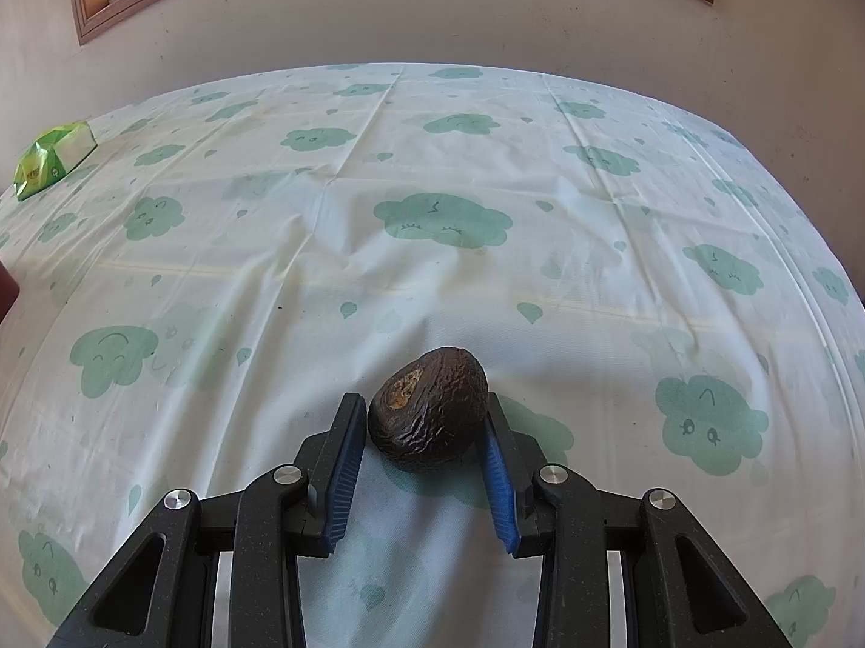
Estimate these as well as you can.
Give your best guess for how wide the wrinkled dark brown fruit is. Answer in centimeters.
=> 3.8 centimetres
